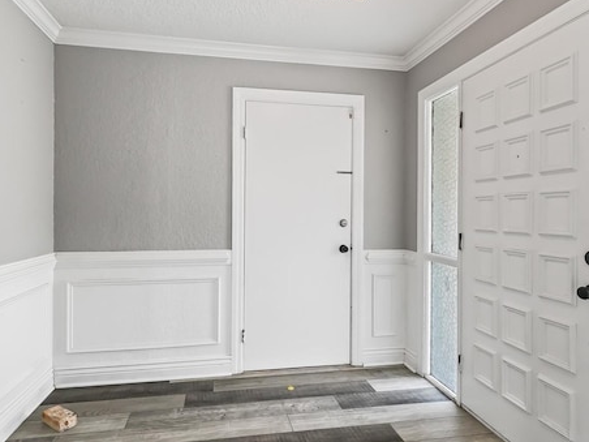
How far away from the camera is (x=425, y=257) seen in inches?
124

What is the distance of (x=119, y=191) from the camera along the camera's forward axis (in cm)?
305

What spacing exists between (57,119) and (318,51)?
6.35ft

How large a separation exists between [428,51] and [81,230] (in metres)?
2.77

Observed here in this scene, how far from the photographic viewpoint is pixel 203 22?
9.14 feet

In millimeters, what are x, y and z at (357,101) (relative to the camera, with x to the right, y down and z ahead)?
(504, -954, 3377)

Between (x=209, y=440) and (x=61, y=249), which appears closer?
(x=209, y=440)

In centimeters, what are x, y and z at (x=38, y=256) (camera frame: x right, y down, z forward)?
(-161, 22, 271)

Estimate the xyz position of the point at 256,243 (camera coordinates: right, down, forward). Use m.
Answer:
(-0.29, 0.17, 3.26)

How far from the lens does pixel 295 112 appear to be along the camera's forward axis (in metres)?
3.30

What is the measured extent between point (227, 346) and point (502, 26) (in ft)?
9.03

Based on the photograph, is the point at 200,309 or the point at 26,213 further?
the point at 200,309

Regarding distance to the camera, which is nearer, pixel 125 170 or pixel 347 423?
pixel 347 423

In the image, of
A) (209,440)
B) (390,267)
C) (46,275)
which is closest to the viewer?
(209,440)

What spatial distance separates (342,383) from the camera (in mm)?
3072

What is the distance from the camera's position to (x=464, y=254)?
8.68 feet

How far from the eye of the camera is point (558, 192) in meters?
1.92

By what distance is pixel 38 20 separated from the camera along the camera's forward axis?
264cm

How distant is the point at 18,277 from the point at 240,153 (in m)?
1.61

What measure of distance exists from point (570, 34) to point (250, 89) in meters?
2.06

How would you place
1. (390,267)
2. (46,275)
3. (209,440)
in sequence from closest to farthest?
(209,440) < (46,275) < (390,267)

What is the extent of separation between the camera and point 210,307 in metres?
3.22

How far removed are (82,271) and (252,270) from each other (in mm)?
1188
